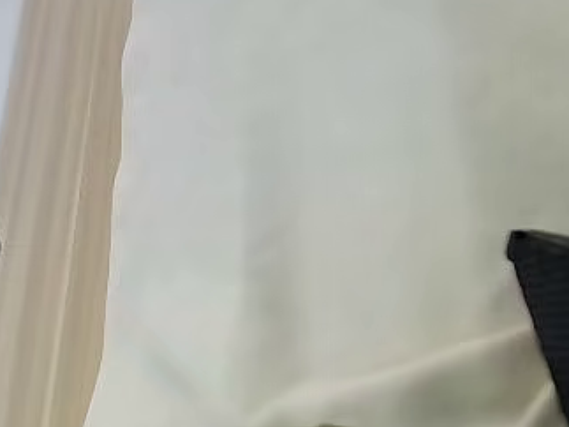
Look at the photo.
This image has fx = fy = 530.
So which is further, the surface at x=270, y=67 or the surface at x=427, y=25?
That would be the surface at x=270, y=67.
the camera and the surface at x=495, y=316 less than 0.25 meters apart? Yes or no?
yes
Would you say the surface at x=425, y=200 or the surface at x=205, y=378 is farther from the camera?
The more distant is the surface at x=205, y=378.
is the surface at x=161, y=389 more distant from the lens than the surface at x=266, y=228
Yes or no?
yes
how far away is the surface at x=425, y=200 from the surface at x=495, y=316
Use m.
They're about 0.027 meters apart.
